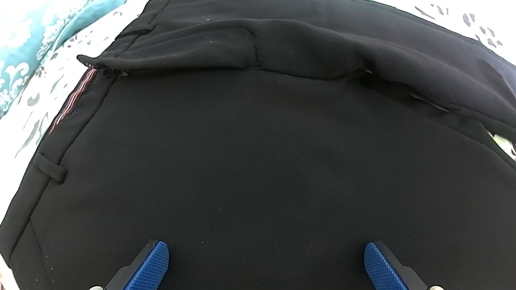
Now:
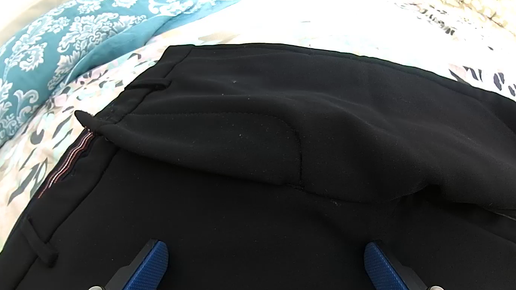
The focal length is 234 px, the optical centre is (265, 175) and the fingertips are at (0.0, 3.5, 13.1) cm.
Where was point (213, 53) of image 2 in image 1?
[190, 0]
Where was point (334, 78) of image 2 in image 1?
[294, 10]
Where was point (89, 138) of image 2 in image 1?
[88, 81]
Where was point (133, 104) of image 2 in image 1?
[125, 47]
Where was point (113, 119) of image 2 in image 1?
[111, 57]
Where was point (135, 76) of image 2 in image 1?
[122, 28]
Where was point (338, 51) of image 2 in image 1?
out of view
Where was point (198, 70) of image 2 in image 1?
[178, 14]
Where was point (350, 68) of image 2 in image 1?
[311, 2]
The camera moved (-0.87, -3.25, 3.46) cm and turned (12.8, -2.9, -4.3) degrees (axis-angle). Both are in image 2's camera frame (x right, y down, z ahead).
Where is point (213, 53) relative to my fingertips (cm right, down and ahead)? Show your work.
Match in image 1: (190, 0)
Lens distortion: too large to triangulate
Estimated depth ≈ 21.9 cm
Right of the camera ≈ -5.5 cm
Down from the camera ≈ -13.0 cm
From the fingertips = (right, down, depth) - fingertips = (-5.5, -13.0, 21.9) - (0.0, 3.5, 13.1) = (-5.5, -16.5, 8.8) cm
If I closed now, would that point be between the fingertips? no
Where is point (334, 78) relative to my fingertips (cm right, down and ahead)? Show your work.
Match in image 1: (294, 10)
Lens distortion: too large to triangulate
Estimated depth ≈ 18.2 cm
Right of the camera ≈ 5.9 cm
Down from the camera ≈ -8.4 cm
From the fingertips = (right, down, depth) - fingertips = (5.9, -8.4, 18.2) - (0.0, 3.5, 13.1) = (5.9, -11.9, 5.1) cm
If I closed now, would that point be between the fingertips? no
